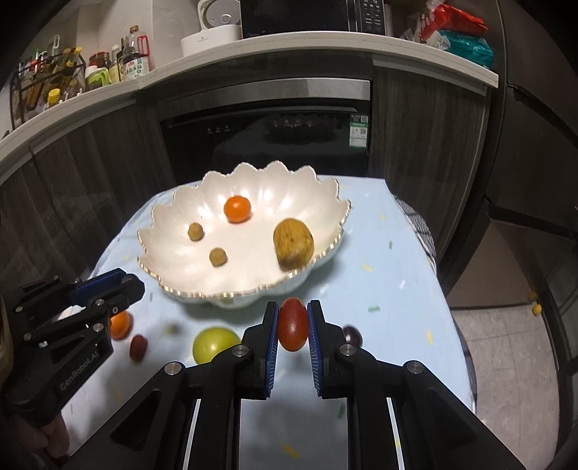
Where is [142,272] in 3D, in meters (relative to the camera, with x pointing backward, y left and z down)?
(-0.285, 0.230, 0.036)

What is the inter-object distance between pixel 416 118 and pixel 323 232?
1.319ft

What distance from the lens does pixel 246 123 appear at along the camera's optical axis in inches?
19.32

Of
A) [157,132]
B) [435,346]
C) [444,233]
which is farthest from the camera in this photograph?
[444,233]

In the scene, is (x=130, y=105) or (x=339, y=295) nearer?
(x=339, y=295)

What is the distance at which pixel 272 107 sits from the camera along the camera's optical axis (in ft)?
1.495

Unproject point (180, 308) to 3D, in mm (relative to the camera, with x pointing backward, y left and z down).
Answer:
(-240, 137, 73)

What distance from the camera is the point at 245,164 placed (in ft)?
1.222

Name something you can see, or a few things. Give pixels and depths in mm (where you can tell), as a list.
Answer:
- pale blue cloth [390, 275]: 255 mm
- orange [120, 324]: 195 mm
- smooth red oval fruit [293, 324]: 102 mm
- white counter [325, 47]
- black oven [267, 141]: 519 mm

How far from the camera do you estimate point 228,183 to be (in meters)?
0.373

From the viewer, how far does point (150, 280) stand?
0.901 feet

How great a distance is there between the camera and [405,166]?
493 mm

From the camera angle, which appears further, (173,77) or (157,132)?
(157,132)

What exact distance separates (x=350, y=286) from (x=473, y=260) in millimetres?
535

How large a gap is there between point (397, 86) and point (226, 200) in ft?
1.477

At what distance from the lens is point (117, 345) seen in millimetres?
194

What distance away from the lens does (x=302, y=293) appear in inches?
9.87

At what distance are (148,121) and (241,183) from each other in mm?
451
